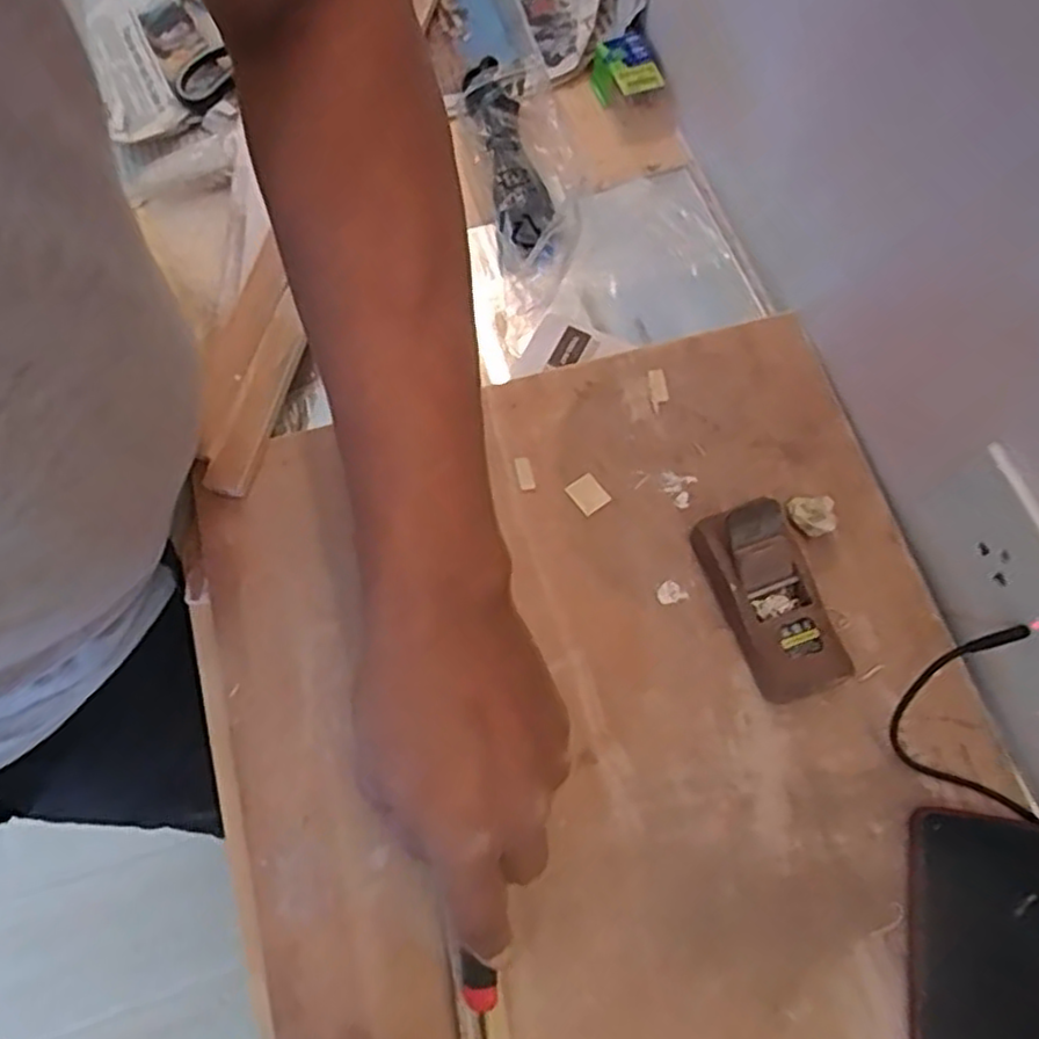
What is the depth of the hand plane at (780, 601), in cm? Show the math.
Edges: (730, 509), (817, 693)
Physical size ≈ 11.0 cm
Apparent size = √((817 - 730)² + (693 - 509)²) = 204 px
Focal length ≈ 790 px
Depth = focal length × physical size / apparent size = 790 × 11.0 / 204 = 42.6 cm
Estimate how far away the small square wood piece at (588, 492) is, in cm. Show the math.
Edges: (576, 479), (600, 509)
Physical size ≈ 2.3 cm
Apparent size = √((600 - 576)² + (509 - 479)²) = 38 px
Depth = focal length × physical size / apparent size = 790 × 2.3 / 38 = 47.8 cm
